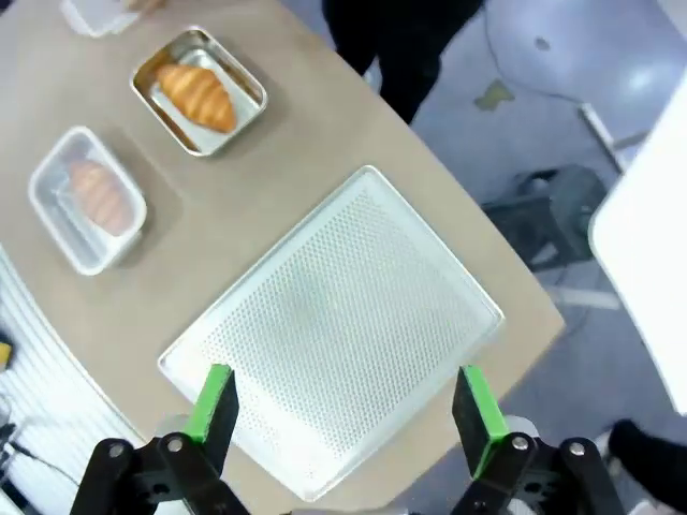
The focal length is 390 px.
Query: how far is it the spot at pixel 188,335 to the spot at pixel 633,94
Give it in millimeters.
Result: Approximately 2395mm.
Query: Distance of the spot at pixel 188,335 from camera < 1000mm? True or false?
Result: true
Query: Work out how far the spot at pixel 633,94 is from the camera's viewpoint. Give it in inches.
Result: About 63.0in.
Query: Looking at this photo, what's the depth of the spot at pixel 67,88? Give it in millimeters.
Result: About 470mm.
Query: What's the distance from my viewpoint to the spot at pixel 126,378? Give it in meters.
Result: Somewhere near 0.489m.
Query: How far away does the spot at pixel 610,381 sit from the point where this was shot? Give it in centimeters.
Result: It's about 154.5cm away.
